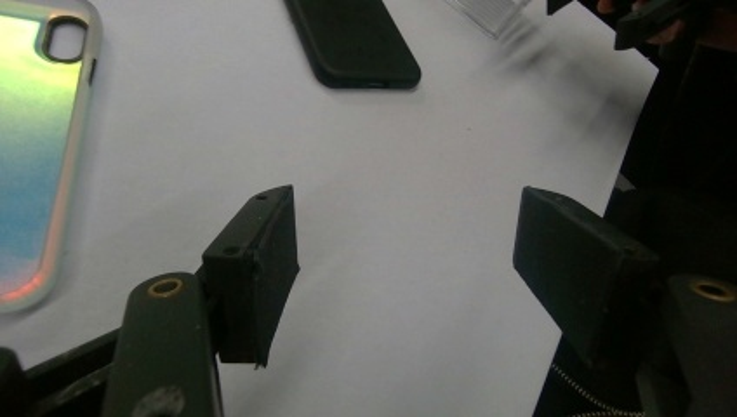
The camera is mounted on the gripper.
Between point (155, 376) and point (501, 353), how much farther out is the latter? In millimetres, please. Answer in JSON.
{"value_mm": 136}
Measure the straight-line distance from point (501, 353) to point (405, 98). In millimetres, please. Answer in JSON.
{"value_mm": 165}
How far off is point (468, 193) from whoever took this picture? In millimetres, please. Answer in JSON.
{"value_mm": 232}
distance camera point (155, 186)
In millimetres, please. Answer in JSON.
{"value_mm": 160}
